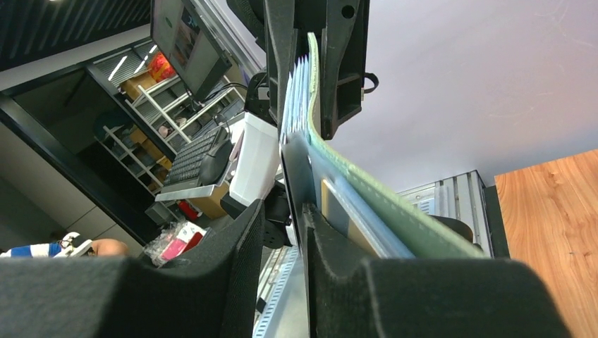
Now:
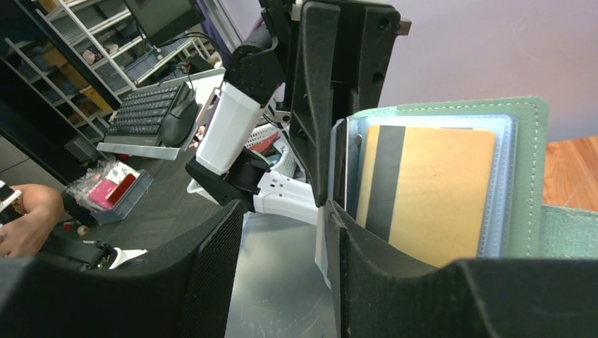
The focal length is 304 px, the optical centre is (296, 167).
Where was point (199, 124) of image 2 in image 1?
[232, 161]
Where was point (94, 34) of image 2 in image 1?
[167, 112]
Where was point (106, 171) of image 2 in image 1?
[177, 231]
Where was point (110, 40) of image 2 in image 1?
[180, 115]
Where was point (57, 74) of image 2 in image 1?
[140, 150]
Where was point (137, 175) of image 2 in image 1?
[204, 233]
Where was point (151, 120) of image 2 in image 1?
[194, 165]
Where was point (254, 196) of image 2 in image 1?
[287, 227]
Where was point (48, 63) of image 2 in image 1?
[133, 141]
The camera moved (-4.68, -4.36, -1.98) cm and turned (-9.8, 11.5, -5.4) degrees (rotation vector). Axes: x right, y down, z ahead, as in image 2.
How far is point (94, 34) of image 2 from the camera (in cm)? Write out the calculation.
Same point in image 1: (167, 112)
Lens distortion: small
With the camera's turn undone = (167, 112) rotated by (9.8, -11.5, 5.4) degrees = (87, 28)
Disparity in x = 87 - 94 = -7 px, too small to triangulate
Depth by eye ~ 362.0 cm
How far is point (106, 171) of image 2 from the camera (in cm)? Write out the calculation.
Same point in image 1: (177, 231)
Lens distortion: small
With the camera's turn undone = (177, 231) rotated by (9.8, -11.5, 5.4) degrees = (99, 167)
Disparity in x = 99 - 106 = -7 px, too small to triangulate
Depth by eye ~ 331.6 cm
